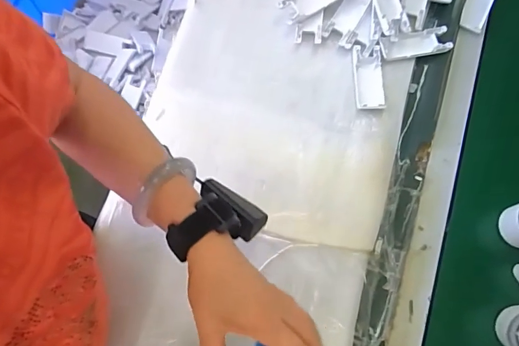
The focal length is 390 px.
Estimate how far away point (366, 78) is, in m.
0.574
